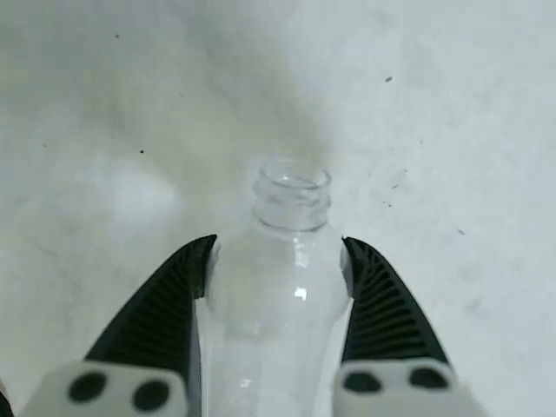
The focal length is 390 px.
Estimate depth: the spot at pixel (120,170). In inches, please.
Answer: Approximately 5.4 in.
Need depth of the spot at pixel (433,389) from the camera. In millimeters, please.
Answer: Roughly 73 mm.
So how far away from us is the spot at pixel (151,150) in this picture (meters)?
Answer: I'd estimate 0.134 m.
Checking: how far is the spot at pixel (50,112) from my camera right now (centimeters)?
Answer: Maybe 12.9 cm.
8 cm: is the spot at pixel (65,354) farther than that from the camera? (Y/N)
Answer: Y
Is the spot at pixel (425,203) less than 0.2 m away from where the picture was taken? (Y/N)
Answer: Y
